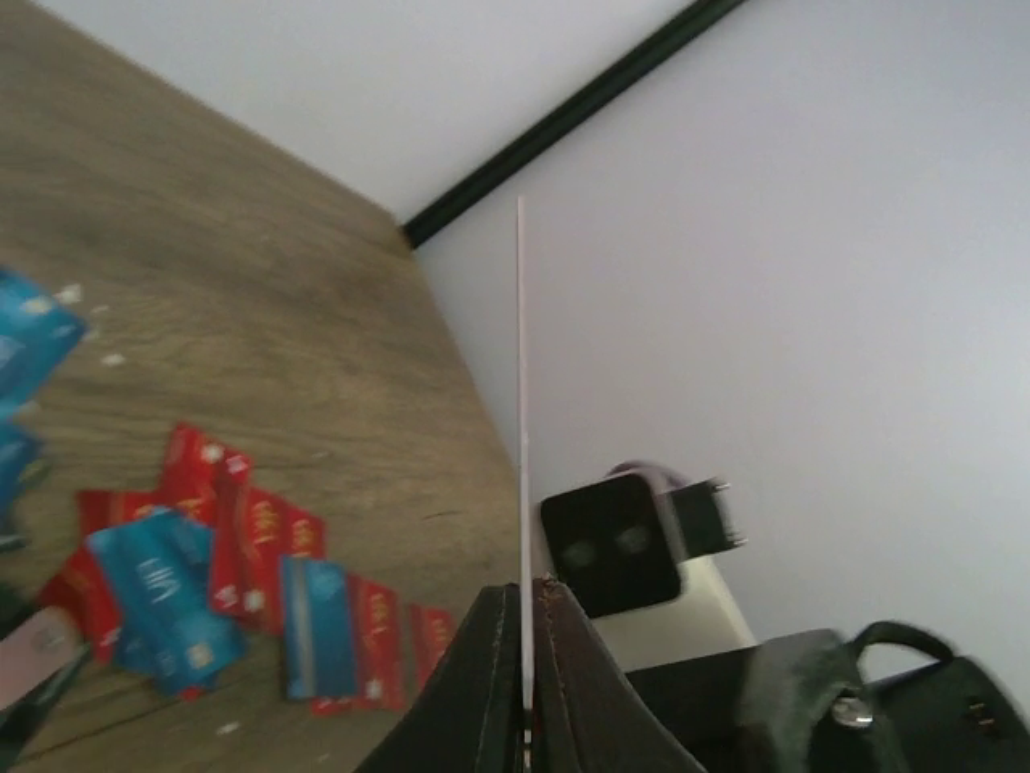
Imagine a barrier running down the right edge of the frame. Which would be nearer to it sideways, the red card at (76,588) or the blue credit card at (316,607)?
A) the red card
B) the blue credit card
Answer: B
Would moving the blue credit card at (316,607) rightward in the camera view bring it horizontally closer to the red card at (76,588)?
A) yes
B) no
Answer: B
